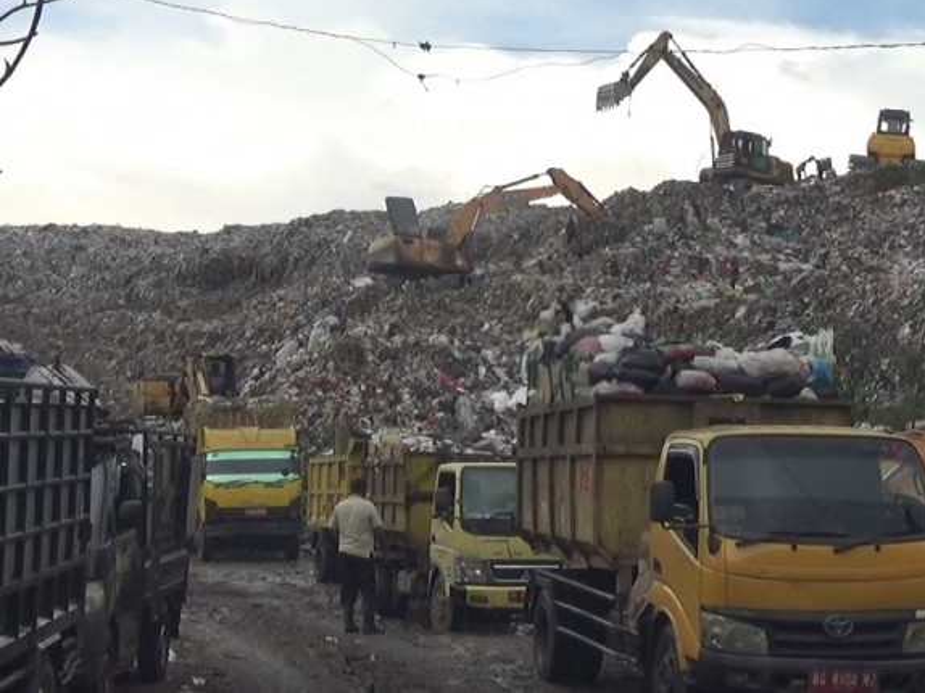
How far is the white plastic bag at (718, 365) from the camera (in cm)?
1208.2
